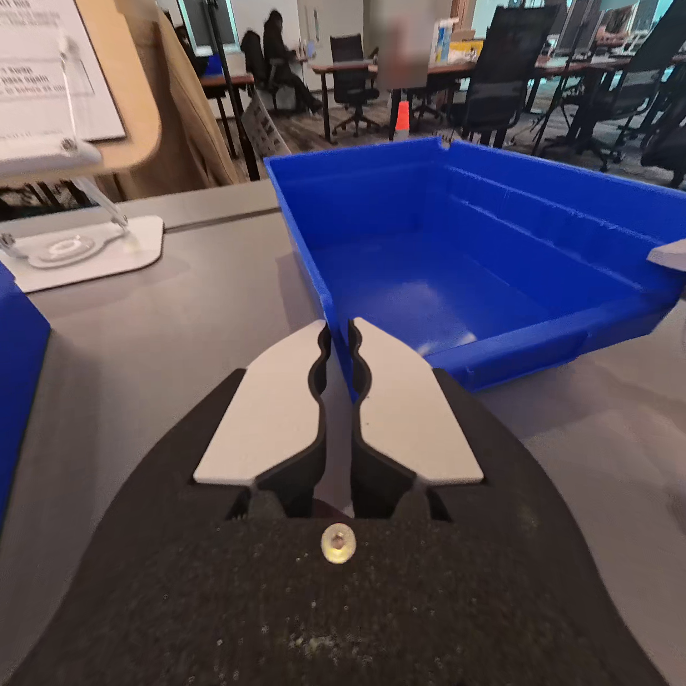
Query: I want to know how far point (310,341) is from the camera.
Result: 10.8cm
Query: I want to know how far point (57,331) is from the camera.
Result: 28.0cm
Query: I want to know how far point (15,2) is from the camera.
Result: 23.3cm
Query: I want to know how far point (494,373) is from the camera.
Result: 15.5cm
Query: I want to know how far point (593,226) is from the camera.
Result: 20.1cm
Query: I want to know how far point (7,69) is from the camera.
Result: 23.8cm
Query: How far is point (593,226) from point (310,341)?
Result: 22.4cm
